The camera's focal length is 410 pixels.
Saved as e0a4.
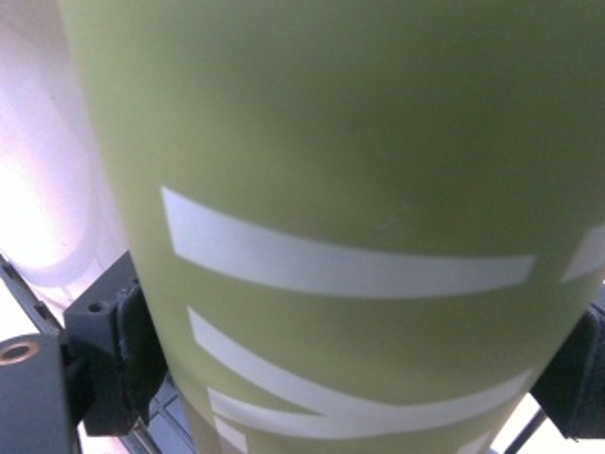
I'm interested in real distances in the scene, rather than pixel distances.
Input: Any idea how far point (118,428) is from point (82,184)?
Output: 6.6 cm.
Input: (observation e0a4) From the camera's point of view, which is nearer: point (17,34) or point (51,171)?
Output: Point (17,34).
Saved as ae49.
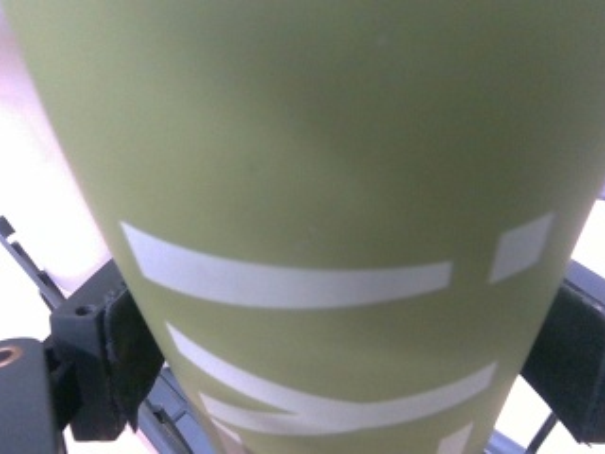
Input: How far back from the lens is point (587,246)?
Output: 27.9 cm.
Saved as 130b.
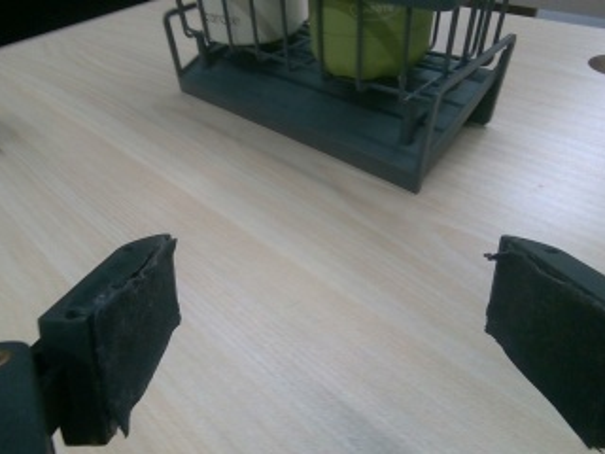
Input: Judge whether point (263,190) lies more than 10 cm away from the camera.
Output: Yes.
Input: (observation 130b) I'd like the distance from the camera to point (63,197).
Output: 25.1 cm.
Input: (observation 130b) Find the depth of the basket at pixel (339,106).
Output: 26.8 cm.
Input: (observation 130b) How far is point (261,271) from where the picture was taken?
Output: 19.9 cm.
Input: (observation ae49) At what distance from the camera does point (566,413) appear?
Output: 7.5 cm.
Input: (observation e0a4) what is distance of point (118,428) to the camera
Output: 7.0 cm.
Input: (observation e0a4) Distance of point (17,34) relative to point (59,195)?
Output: 4.3 cm.
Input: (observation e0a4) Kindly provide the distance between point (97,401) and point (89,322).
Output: 1.5 cm.
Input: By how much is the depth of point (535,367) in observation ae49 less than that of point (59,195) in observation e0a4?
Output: 2.8 cm.
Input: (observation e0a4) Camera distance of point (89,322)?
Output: 6.4 cm.
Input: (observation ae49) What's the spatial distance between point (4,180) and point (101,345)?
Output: 7.7 cm.
